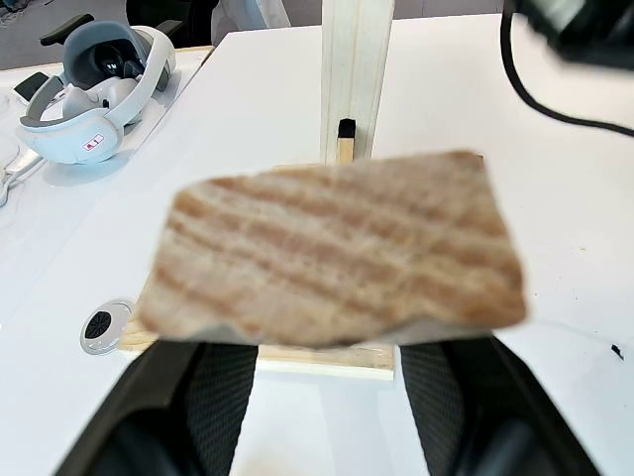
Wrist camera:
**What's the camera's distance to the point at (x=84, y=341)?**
around 27.0 centimetres

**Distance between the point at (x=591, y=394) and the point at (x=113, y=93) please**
around 60.6 centimetres

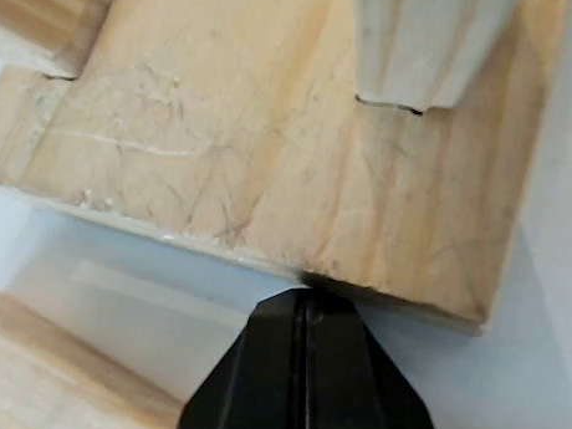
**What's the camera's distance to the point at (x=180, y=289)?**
around 11.1 centimetres

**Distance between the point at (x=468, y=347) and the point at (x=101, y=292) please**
around 10.9 centimetres

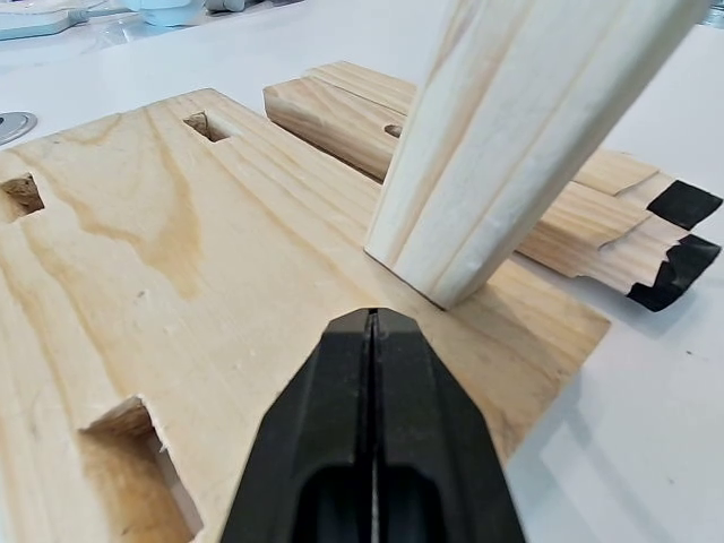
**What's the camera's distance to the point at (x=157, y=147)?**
around 16.7 centimetres

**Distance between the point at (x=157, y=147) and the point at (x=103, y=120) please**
around 5.2 centimetres

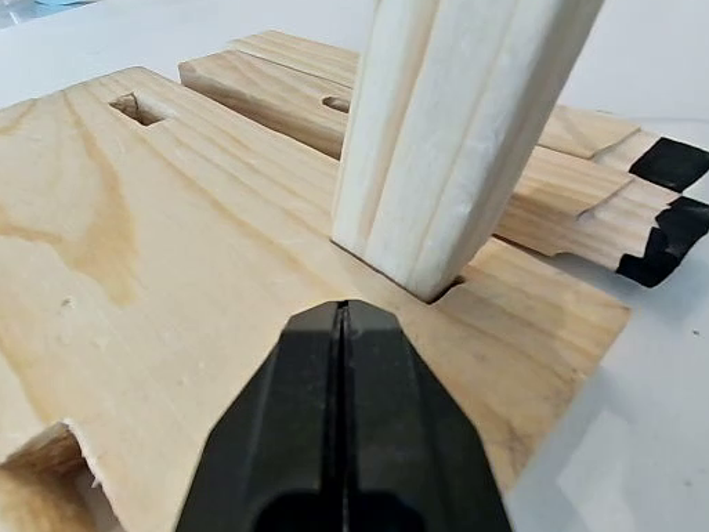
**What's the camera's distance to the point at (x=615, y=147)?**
around 17.5 centimetres

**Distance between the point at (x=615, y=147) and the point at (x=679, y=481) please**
around 12.6 centimetres

